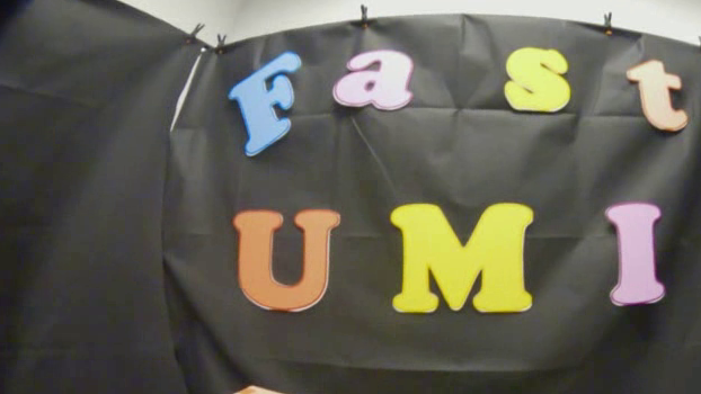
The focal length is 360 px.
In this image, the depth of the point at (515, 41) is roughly 90.9 cm.
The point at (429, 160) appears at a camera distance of 89.7 cm.
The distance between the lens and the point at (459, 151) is 88.1 cm.
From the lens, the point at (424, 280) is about 84.1 cm away.
